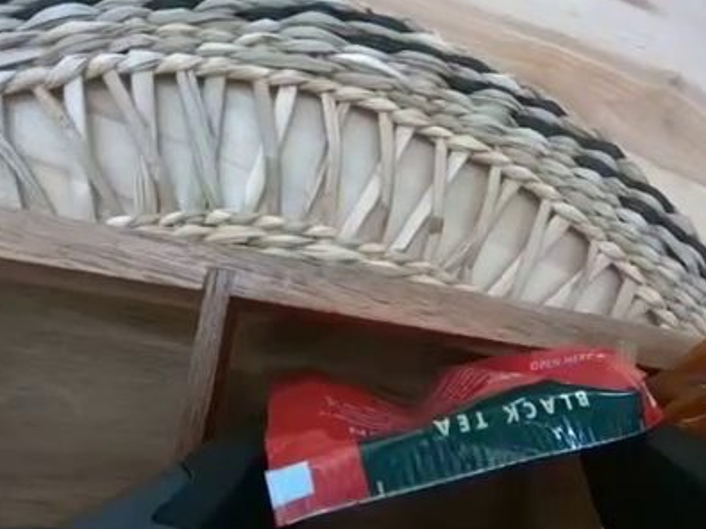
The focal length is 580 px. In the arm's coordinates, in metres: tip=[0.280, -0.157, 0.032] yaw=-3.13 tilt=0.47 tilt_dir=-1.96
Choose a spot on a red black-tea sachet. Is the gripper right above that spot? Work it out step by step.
Red black-tea sachet: at (453, 429)
Where the gripper would land: (446, 407)
Error right in the picture ≈ -0.010 m
Error up in the picture ≈ 0.001 m
Picture right, in the arm's axes = (cos(yaw), sin(yaw)) = (cos(-3.13), sin(-3.13)) = (-1.000, -0.012)
Picture up, in the arm's axes = (-sin(yaw), cos(yaw)) = (0.012, -1.000)
Move = error right × picture right + error up × picture up = -0.010 × (-1.000, -0.012) + 0.001 × (0.012, -1.000) = (0.010, -0.001) m
Goal = tip + move = (0.280, -0.157) + (0.010, -0.001) = (0.290, -0.158) m
Length of the move = √(0.010² + (-0.001)²) = 0.010 m
Lined up (within 0.02 m)? 0.010 < 0.02, so yes
